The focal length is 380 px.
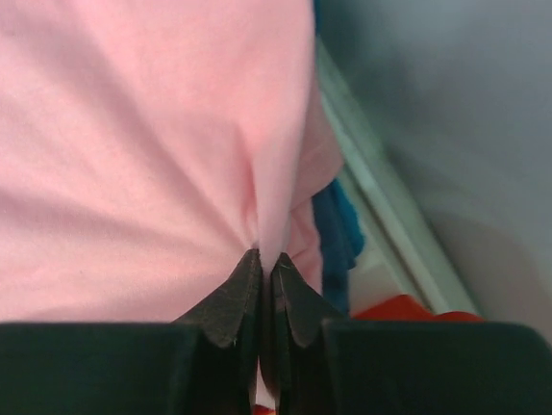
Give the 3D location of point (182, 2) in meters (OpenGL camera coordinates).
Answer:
(-0.037, 0.082, -0.151)

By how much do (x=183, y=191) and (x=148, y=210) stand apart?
0.055 feet

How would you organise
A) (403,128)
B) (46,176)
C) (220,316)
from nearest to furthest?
(220,316) < (46,176) < (403,128)

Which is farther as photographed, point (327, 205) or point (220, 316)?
point (327, 205)

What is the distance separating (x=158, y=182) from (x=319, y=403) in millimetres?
128

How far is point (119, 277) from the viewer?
15.8 cm

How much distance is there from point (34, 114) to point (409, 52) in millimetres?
165

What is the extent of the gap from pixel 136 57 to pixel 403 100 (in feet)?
0.425

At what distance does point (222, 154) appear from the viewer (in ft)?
0.502

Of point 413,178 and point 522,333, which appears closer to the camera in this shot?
point 522,333

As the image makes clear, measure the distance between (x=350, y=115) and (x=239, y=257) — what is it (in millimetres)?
114

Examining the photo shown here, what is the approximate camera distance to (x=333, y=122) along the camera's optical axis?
0.715 feet

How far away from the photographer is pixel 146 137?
155mm

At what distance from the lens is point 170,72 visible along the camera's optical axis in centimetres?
15.6

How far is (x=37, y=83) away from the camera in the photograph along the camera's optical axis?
0.496 feet

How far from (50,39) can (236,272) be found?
12.2cm

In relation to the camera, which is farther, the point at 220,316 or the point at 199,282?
the point at 199,282

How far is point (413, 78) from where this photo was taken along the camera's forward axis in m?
0.181

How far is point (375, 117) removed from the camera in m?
0.216

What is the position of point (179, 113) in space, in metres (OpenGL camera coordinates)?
(-0.040, 0.039, -0.157)

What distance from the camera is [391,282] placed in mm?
227

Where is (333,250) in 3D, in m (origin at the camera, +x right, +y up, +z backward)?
(0.027, -0.020, -0.179)

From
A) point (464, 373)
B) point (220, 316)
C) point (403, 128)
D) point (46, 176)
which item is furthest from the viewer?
point (403, 128)
